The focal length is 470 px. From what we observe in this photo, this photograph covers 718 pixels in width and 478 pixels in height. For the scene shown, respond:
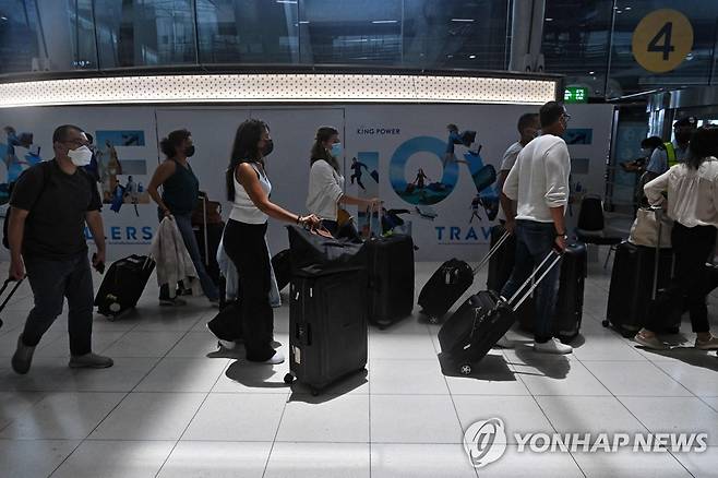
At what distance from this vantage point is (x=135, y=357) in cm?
331

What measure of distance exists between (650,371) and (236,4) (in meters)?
9.24

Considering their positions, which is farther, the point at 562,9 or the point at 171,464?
the point at 562,9

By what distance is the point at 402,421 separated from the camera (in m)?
2.47

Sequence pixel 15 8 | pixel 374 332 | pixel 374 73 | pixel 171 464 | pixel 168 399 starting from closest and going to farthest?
pixel 171 464 → pixel 168 399 → pixel 374 332 → pixel 374 73 → pixel 15 8

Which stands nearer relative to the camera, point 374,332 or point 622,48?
point 374,332

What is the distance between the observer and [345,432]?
237 centimetres

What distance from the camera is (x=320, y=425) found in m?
2.44

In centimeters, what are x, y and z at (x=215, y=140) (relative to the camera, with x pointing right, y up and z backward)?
(-174, 120, -575)

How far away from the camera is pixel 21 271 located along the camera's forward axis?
8.89 feet

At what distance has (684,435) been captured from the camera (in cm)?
235

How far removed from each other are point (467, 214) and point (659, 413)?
3.58 m

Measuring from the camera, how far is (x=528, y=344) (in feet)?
11.7

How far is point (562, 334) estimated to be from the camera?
12.0 feet

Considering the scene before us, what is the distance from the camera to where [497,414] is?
256cm

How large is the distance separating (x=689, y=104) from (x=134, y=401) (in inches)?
410

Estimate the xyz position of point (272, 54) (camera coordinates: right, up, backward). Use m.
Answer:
(-1.63, 3.47, -8.86)

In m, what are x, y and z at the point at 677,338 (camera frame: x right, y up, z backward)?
(2.46, -0.77, -3.65)

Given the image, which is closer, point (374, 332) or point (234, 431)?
point (234, 431)

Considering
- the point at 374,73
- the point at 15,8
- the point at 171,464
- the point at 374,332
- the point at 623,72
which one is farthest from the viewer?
the point at 623,72

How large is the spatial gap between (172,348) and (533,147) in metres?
2.91

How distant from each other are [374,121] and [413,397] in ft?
12.3

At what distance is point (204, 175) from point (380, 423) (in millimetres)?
4330
